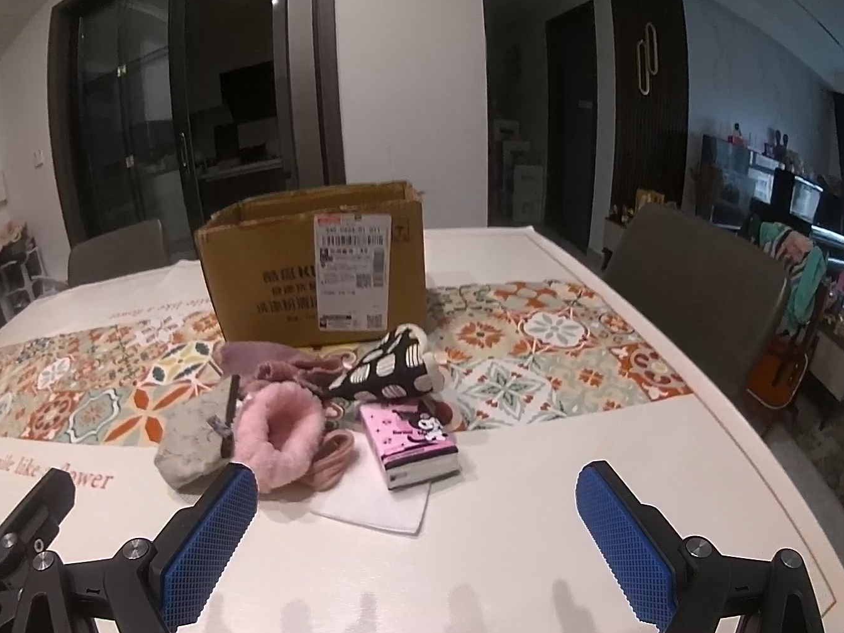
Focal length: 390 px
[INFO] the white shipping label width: 7.2 cm.
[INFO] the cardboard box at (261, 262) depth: 35.5 cm.
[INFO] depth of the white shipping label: 35.8 cm.
